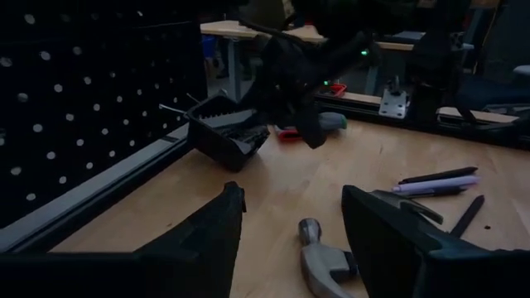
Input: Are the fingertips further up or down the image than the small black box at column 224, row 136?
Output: down
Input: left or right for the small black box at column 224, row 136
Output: left
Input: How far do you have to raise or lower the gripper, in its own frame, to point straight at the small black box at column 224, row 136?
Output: down 55 millimeters
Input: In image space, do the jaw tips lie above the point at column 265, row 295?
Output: yes
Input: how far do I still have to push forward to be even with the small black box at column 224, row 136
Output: 274 millimeters
